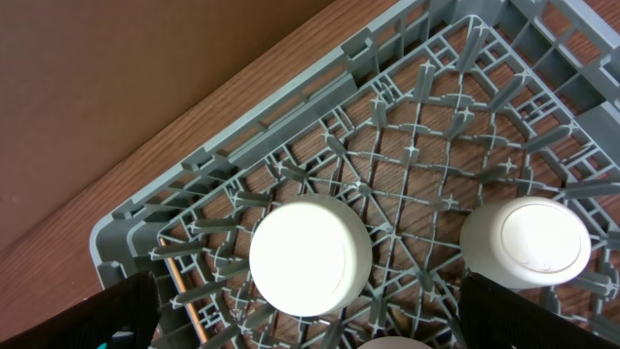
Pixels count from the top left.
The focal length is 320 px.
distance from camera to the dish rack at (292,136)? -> Depth: 14.9in.
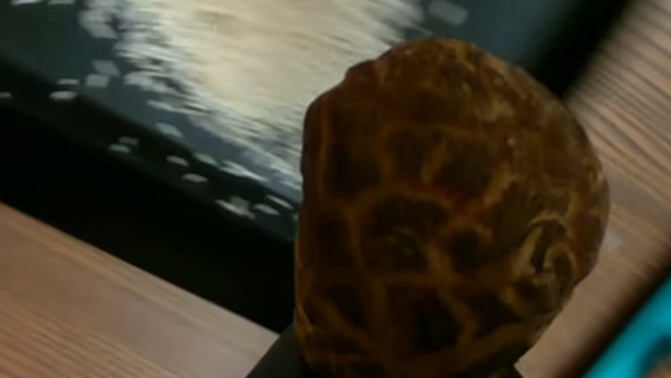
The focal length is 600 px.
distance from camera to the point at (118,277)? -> Depth: 11.6in.
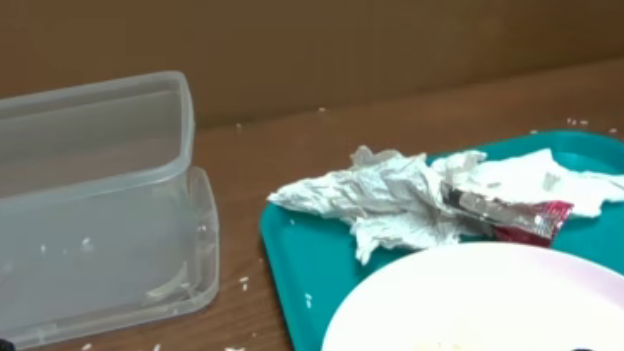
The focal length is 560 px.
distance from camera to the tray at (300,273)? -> Depth: 14.8in.
